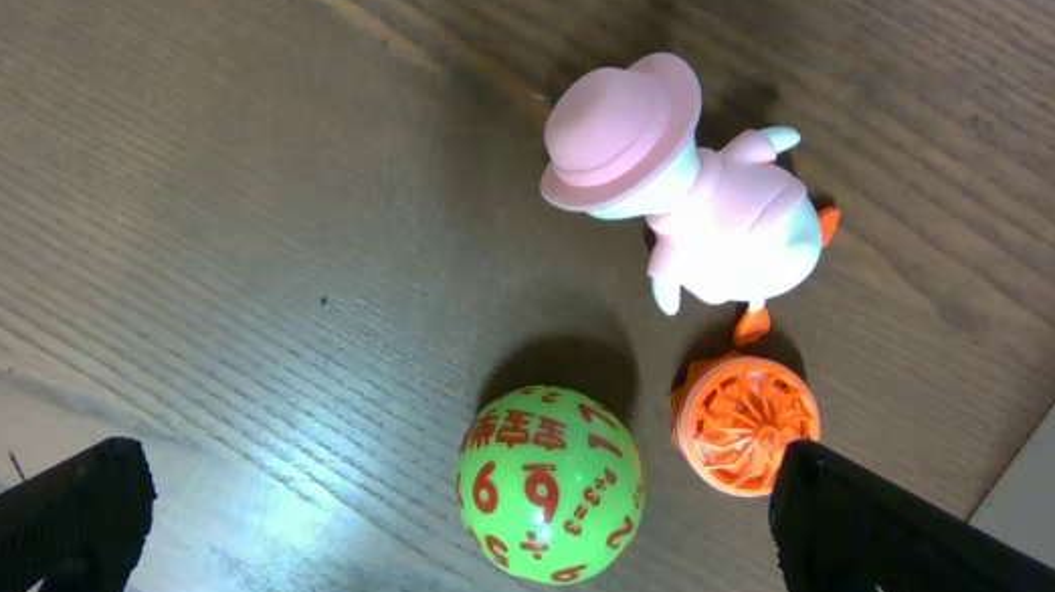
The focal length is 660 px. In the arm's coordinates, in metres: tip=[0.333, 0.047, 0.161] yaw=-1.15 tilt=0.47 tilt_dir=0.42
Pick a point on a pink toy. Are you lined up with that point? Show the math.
Pink toy: pixel (742, 233)
Where the gripper would land: (442, 332)
Offset right in the picture: about 0.101 m
Offset up in the picture: about 0.040 m
Picture right, in the arm's axes = (cos(yaw), sin(yaw)) = (cos(-1.15), sin(-1.15)) = (0.408, -0.913)
Picture up, in the arm's axes = (-sin(yaw), cos(yaw)) = (0.913, 0.408)
Move = offset right * picture right + offset up * picture up = 0.101 * (0.408, -0.913) + 0.040 * (0.913, 0.408) = (0.078, -0.076) m
New position = tip + move = (0.333, 0.047) + (0.078, -0.076) = (0.411, -0.029) m
Length of the move = sqrt(0.078^2 + (-0.076)^2) = 0.109 m
Lined up (within 0.02 m)? 0.109 >= 0.02, so no
